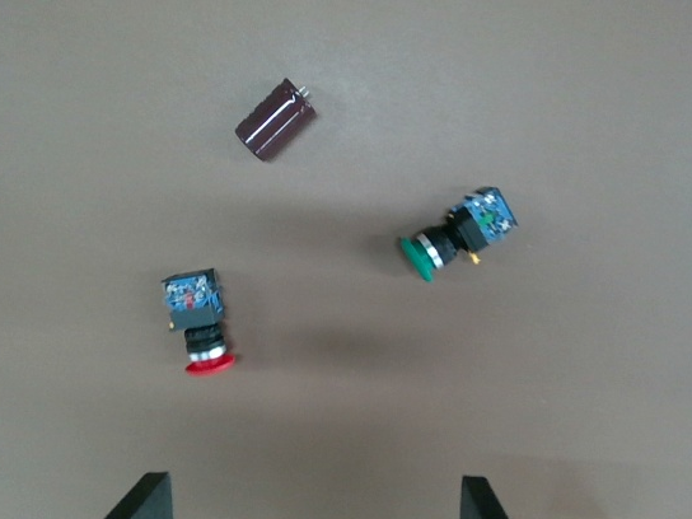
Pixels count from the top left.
Prompt: what is distance of the small dark cylinder at pixel (276,117) to the camera
a) 33.3 centimeters b) 19.8 centimeters
Response: a) 33.3 centimeters

Prompt: what is distance of the green button at pixel (458,234) to the camera
a) 18.8 centimeters b) 67.2 centimeters c) 35.6 centimeters
Response: c) 35.6 centimeters

Prompt: what is distance of the red button at pixel (195,325) to the camera
a) 37.0 centimeters b) 75.1 centimeters
Response: a) 37.0 centimeters

Prompt: Whether the green button at pixel (458,234) is to the gripper's right.
a) No b) Yes
Response: b) Yes

Prompt: In the photo, does the red button at pixel (195,325) appear to the left of the hand?
a) No b) Yes
Response: b) Yes

Prompt: Lateral shift needed to align the end effector with the small dark cylinder at pixel (276,117)?
a) right 3.9 centimeters b) left 3.9 centimeters
Response: b) left 3.9 centimeters

Prompt: you need to point at the small dark cylinder at pixel (276,117) - up or down in your camera picture?
a) up b) down
Response: a) up

